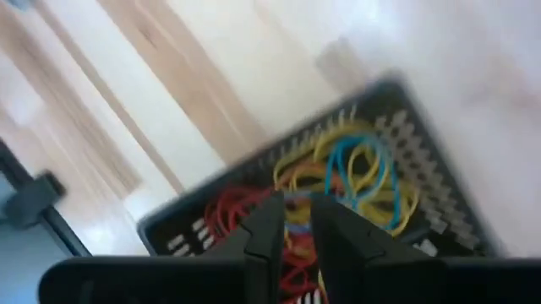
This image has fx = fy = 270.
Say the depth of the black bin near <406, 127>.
Measured from the camera, the black bin near <406, 127> is 13.1 cm away.
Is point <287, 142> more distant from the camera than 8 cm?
yes
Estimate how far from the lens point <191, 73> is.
The z-distance from the camera to point <191, 73> is 19.2 cm.
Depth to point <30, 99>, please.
The distance from the camera to point <30, 99> comes out to 21.8 cm.
